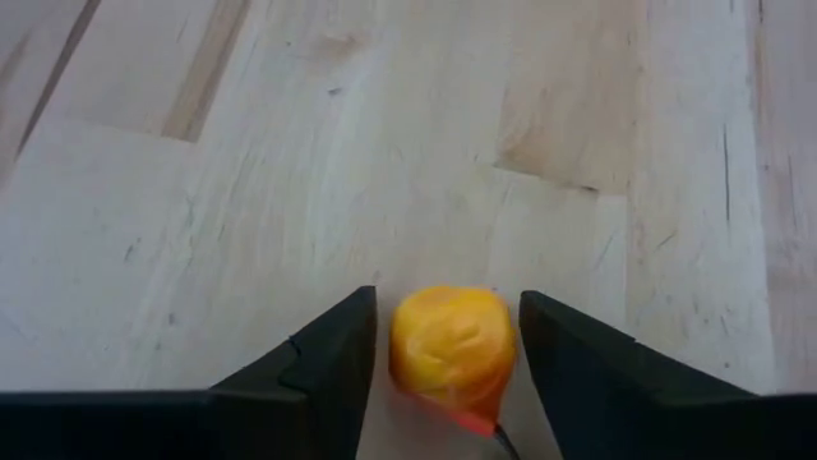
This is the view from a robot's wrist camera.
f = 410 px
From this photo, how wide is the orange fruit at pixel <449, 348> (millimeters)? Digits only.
28
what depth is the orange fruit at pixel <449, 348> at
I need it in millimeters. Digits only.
86
